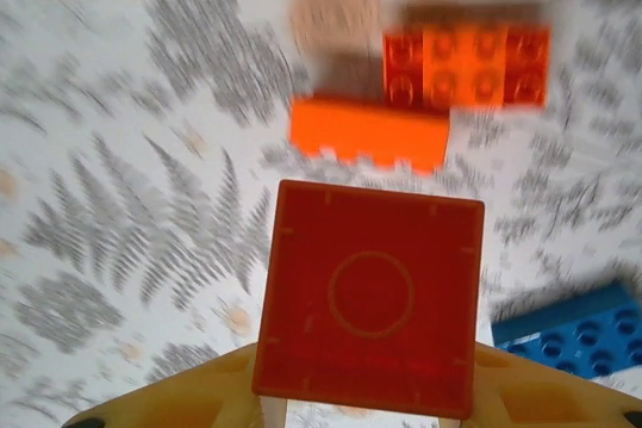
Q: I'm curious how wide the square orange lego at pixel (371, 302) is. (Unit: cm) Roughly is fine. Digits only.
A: 3
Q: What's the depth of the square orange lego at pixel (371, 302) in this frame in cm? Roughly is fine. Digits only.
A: 7
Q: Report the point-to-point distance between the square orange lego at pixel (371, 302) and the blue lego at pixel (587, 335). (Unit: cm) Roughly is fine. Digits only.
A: 17
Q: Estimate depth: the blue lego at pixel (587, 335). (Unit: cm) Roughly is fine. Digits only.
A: 20
